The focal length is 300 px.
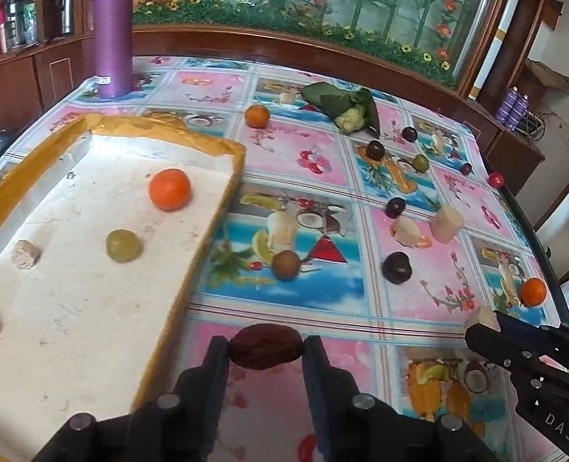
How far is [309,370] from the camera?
9.6 cm

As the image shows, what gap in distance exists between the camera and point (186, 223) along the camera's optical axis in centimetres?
23.2

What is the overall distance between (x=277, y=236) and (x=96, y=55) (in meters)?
0.405

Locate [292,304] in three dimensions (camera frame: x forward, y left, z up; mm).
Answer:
(206, -6, -52)

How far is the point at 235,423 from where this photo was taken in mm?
142

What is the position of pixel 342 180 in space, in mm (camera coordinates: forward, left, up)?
(325, -64, 57)

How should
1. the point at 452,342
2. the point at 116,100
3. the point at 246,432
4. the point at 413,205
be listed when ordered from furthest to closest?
1. the point at 116,100
2. the point at 413,205
3. the point at 452,342
4. the point at 246,432

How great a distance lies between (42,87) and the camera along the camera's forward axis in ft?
3.052

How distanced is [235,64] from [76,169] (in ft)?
1.227

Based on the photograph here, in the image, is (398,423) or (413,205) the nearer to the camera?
(398,423)

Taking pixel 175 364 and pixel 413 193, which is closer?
pixel 175 364

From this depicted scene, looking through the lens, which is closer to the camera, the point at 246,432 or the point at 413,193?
the point at 246,432

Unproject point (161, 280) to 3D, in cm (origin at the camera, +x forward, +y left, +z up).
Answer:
(19.3, 8.6, -3.4)

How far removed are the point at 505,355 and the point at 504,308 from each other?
0.165 meters

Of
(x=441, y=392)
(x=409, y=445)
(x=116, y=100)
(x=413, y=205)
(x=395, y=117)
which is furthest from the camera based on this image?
(x=395, y=117)

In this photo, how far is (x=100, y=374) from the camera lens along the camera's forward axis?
13.9cm

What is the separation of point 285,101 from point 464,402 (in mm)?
463

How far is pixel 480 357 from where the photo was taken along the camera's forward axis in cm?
20.8

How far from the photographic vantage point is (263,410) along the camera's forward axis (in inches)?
5.94

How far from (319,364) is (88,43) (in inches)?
60.44

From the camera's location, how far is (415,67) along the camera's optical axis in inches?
44.65

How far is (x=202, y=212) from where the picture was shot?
0.800 feet

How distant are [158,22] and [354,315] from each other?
1.370m
